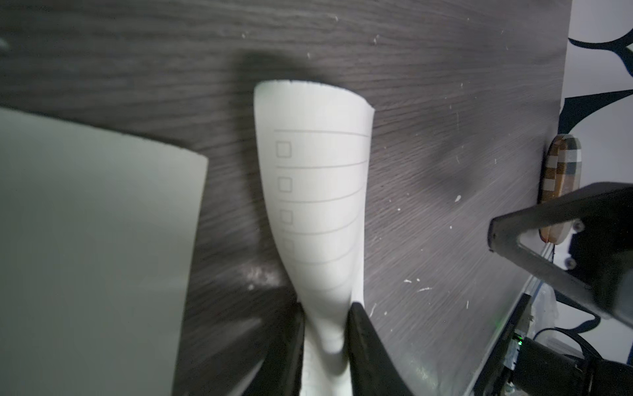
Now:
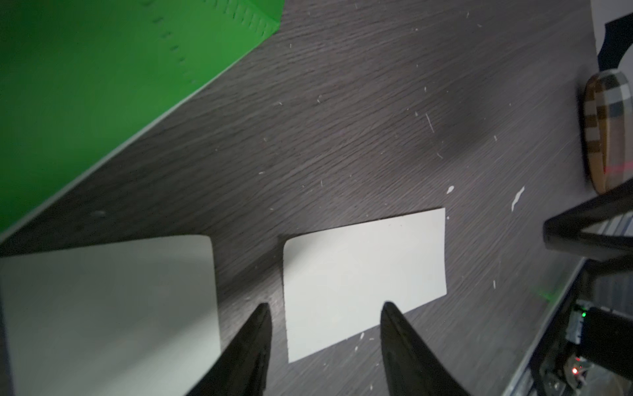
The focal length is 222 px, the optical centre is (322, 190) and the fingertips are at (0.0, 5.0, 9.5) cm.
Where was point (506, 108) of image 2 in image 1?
[506, 136]
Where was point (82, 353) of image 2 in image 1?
out of view
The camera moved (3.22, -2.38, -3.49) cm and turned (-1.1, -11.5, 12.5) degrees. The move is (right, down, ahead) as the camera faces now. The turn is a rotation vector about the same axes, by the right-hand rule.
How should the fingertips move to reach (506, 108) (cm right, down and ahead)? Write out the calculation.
Same point in image 1: (506, 136)
Lens distortion: small
Without the rotation = (506, 136) rotated by (1.1, 11.5, -12.5) degrees = (577, 66)
Parallax in x = 577 − 506 = 71 px
Pixels from centre = 577 − 322 = 255 px
Depth = (focal length × move right − pixels from centre × move ahead) ÷ parallax = (222 × 3.22 − 255 × (-3.49)) ÷ 71 = (714.84 − (-889.95)) ÷ 71 = 1604.79 ÷ 71 = 22.6 cm
Right of the camera ≈ 18.7 cm
Down from the camera ≈ -7.8 cm
From the fingertips = (right, down, depth) − fingertips = (18.7, -7.8, 22.6) − (0.0, 5.0, 9.5) = (18.7, -12.8, 13.1) cm
Between the fingers? no
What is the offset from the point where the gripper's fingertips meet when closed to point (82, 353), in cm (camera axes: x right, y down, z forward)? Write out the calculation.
Same point in image 1: out of view, so can't triangulate
Depth by eye ≈ 8.9 cm
Right of the camera ≈ -9.6 cm
Down from the camera ≈ 6.1 cm
From the fingertips = (right, down, depth) − fingertips = (-9.6, 6.1, 8.9) − (0.0, 5.0, 9.5) = (-9.6, 1.1, -0.6) cm
Between the fingers? no
